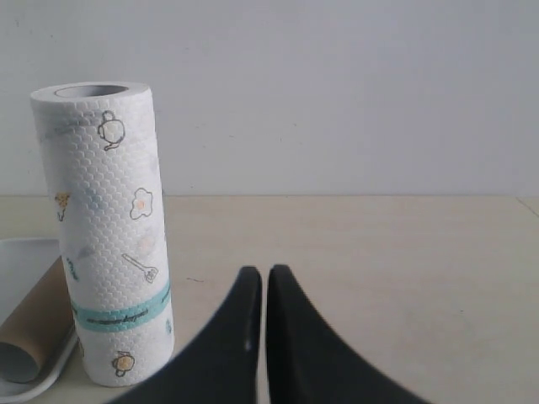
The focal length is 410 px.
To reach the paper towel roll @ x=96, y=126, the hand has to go left.
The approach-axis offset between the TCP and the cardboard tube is 20.1 cm.
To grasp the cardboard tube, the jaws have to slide left.
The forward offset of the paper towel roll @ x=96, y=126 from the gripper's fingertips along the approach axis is 17.5 cm.
